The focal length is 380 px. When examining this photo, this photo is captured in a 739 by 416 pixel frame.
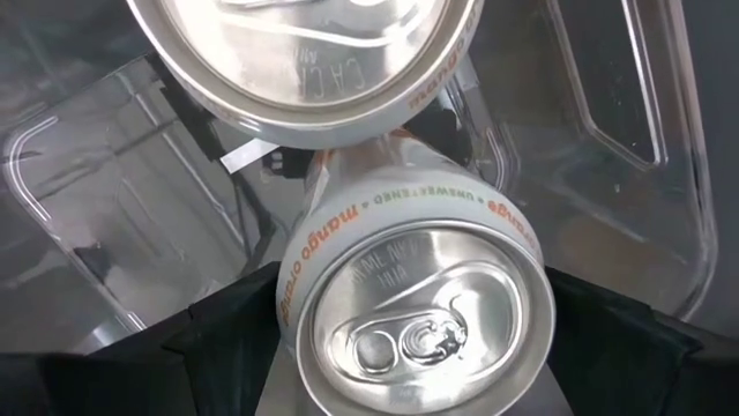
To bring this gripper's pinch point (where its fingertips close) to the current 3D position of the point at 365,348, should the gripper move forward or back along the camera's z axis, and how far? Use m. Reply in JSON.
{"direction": "back", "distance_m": 0.026}

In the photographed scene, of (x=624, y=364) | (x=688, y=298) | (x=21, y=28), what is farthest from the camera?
(x=688, y=298)

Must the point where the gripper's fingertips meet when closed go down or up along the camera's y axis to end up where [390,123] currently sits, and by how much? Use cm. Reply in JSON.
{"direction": "up", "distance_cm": 3.7}

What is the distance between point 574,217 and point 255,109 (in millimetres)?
193

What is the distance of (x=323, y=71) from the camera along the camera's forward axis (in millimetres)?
67

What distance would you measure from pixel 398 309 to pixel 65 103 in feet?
0.615

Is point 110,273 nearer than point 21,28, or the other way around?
point 21,28

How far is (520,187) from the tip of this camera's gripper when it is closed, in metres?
0.116

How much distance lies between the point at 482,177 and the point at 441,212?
0.127 metres

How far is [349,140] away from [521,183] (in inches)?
5.70

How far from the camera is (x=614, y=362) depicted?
0.233 ft

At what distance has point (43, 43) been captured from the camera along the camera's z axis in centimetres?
16.3

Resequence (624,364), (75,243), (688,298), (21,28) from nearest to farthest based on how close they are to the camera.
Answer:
1. (624,364)
2. (21,28)
3. (75,243)
4. (688,298)

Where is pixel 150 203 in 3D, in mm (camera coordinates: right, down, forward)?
(-112, -4, 190)

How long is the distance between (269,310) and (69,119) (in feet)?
0.524

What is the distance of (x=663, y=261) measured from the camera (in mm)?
217

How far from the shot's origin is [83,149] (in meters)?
0.179

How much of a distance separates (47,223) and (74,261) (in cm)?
2.3

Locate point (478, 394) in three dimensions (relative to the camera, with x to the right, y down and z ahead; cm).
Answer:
(2.6, 4.3, 8.8)

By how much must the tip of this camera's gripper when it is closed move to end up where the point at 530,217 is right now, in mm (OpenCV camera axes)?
(77, -15, 94)

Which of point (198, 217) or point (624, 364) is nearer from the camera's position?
point (624, 364)

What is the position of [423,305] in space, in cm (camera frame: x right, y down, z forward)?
(1.2, 2.1, 8.1)

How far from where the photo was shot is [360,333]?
3.21 inches

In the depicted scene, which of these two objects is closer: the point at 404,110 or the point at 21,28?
the point at 404,110

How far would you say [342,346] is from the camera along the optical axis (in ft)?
0.269

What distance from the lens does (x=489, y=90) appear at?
18.0 centimetres

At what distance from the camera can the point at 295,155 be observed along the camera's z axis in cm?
18.6
